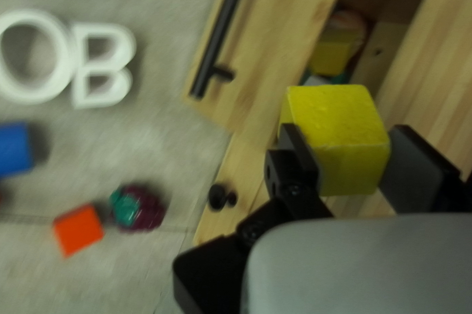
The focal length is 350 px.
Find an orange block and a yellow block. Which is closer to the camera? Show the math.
Orange block: pixel (78, 230), depth ≈ 33.7 cm
Yellow block: pixel (333, 112), depth ≈ 16.4 cm
Depths: 16.4 < 33.7
Closer to the camera: yellow block
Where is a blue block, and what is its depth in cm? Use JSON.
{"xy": [2, 150], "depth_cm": 28.6}
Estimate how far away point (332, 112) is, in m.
0.164
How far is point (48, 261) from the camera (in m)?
0.372
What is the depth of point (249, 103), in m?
0.266
